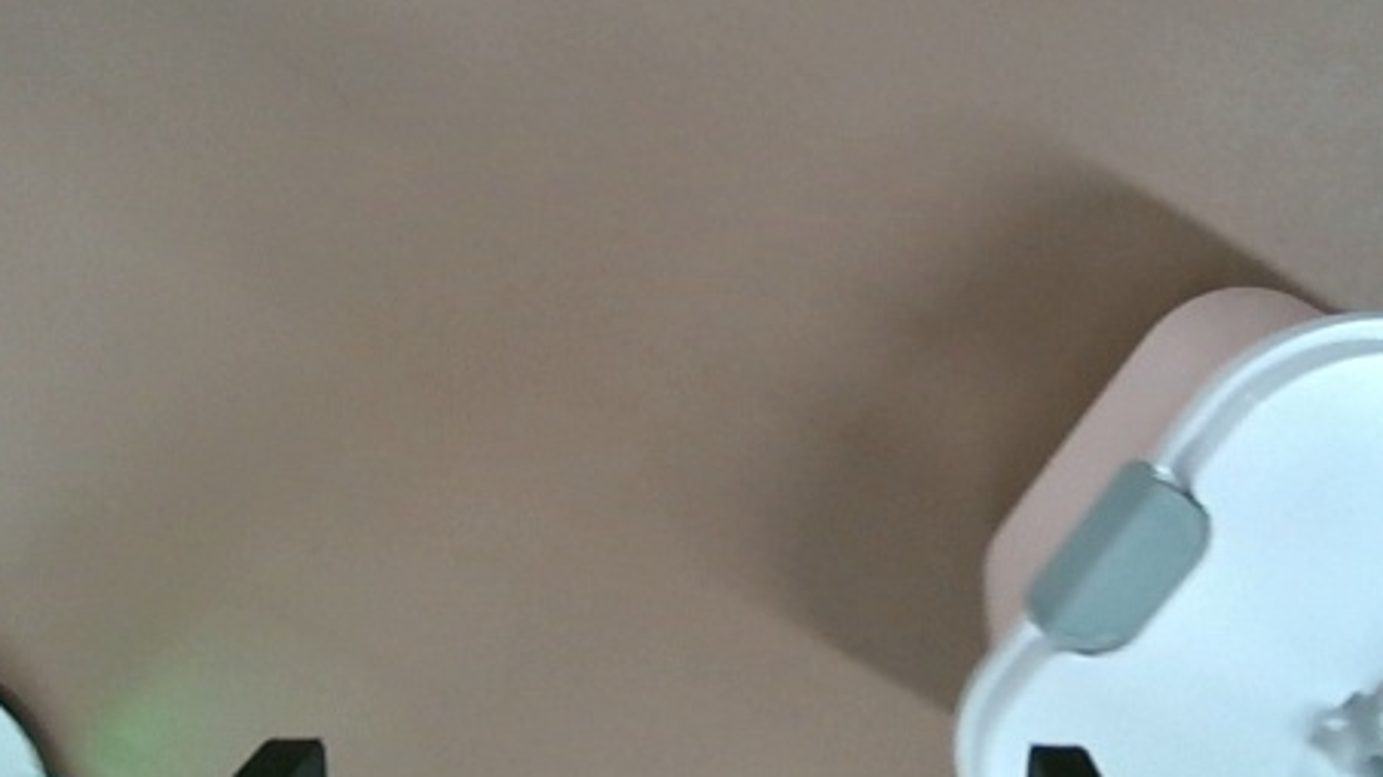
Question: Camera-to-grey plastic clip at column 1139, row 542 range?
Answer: 374mm

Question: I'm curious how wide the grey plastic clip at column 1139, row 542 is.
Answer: 35mm

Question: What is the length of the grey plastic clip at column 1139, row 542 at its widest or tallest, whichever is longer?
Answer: 65mm

